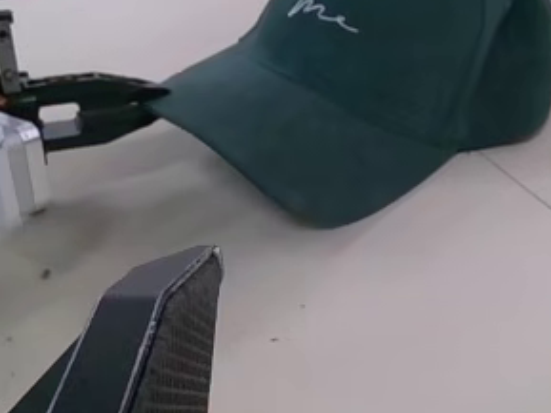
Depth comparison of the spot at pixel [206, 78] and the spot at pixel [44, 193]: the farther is the spot at pixel [206, 78].
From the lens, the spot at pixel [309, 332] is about 363 mm away.
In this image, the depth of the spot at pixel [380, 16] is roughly 448 mm.
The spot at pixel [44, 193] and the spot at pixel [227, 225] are 109 mm apart.
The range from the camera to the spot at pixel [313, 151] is 433 mm.
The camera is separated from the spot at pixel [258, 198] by 454 mm.
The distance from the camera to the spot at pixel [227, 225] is 433 mm.
